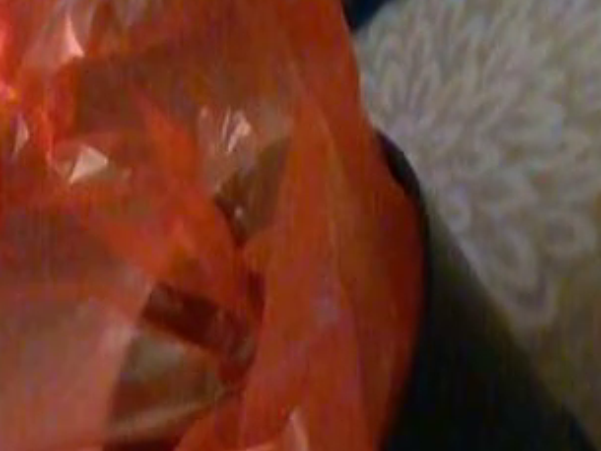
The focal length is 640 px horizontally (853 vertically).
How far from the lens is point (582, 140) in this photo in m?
0.579

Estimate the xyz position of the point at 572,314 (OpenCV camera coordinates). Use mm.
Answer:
(215, 54, 511)

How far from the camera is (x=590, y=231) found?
0.535m

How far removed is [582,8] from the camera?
25.45 inches

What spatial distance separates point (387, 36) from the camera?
83.3 centimetres

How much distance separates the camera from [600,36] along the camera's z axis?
2.021 feet

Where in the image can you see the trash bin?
(499, 430)

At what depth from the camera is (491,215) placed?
1.990 feet

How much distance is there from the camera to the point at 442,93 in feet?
2.370

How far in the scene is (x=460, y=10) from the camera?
0.763 m
